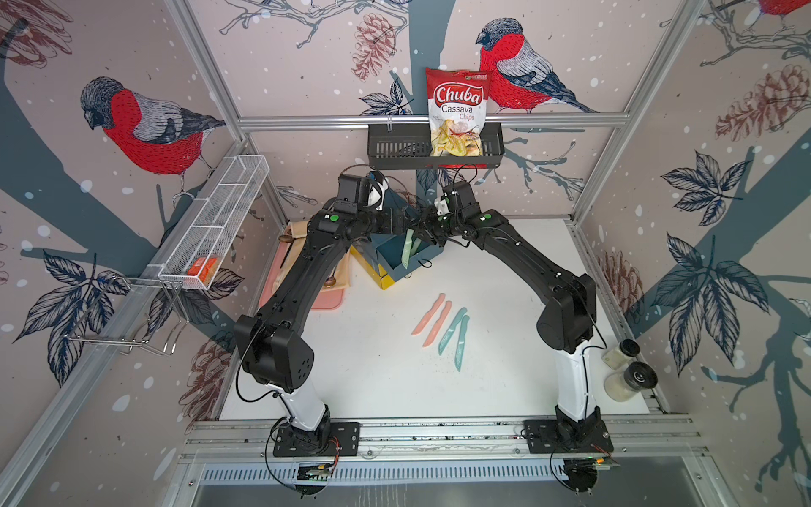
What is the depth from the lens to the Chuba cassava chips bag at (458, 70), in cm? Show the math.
Edge pixels: (425, 68), (491, 72)
Real size ~ 18.0 cm
Size in the image = sqrt((491 - 425)**2 + (72 - 68)**2) = 66 px
Focal length ~ 310 px
Distance = focal length * real size / size in the image = 310 * 18.0 / 66 = 84.5 cm
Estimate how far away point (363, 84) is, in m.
0.892
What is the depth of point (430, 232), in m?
0.779
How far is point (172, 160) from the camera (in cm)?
73.5
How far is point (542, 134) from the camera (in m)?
1.028
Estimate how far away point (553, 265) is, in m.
0.575
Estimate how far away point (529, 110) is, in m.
0.969
